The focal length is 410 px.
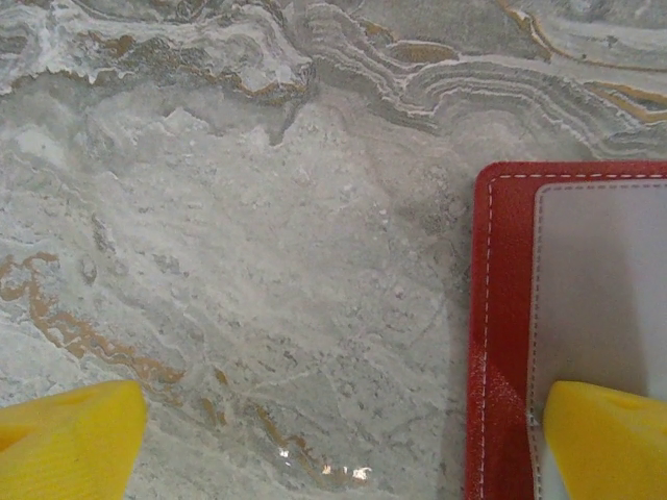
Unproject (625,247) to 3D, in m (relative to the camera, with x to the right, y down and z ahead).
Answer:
(0.063, -0.001, 0.089)

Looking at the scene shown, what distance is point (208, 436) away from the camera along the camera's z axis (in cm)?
10.7

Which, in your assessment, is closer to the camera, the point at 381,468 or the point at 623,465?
the point at 623,465

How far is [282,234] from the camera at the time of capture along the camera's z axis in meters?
0.105

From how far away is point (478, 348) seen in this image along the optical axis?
9.4cm

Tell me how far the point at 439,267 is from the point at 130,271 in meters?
0.082

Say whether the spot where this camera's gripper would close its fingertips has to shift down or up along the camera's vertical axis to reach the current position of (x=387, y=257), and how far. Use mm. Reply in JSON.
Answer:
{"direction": "up", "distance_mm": 33}

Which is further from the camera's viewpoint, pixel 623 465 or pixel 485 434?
pixel 485 434

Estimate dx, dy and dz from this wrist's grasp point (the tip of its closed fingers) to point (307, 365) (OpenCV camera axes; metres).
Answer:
(-0.009, -0.006, 0.011)

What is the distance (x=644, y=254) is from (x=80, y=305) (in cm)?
14.1

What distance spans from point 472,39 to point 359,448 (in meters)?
0.104

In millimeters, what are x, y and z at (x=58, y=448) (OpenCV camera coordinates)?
(-47, 33, 67)

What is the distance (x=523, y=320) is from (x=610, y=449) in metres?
0.029

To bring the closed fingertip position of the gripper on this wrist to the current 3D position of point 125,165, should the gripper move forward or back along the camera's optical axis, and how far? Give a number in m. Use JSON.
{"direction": "forward", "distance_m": 0.018}

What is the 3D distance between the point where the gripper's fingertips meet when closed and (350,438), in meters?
0.015

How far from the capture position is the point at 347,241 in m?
0.102

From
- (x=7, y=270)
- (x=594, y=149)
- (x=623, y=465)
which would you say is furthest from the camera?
(x=7, y=270)

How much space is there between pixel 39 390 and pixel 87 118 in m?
0.078

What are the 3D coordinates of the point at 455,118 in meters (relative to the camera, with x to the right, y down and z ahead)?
(0.028, -0.032, 0.099)

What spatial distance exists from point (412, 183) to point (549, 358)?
5.1 cm

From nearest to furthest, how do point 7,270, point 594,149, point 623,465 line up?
point 623,465 → point 594,149 → point 7,270

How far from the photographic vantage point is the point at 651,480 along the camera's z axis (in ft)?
0.206

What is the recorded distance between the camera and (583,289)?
0.091 metres

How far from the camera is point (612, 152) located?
9.4 centimetres

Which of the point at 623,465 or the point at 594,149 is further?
the point at 594,149

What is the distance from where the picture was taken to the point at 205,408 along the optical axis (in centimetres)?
10.7

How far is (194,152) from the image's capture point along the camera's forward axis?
0.354 ft
